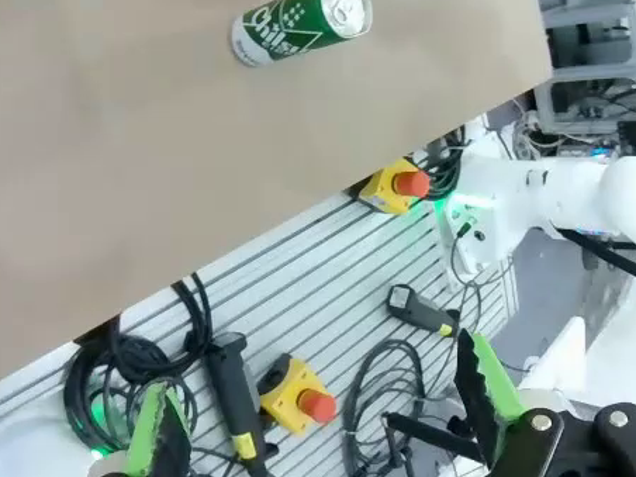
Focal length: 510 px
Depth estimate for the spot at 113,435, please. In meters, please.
0.499
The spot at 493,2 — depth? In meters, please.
0.714
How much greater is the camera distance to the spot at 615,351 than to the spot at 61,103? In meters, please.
2.961
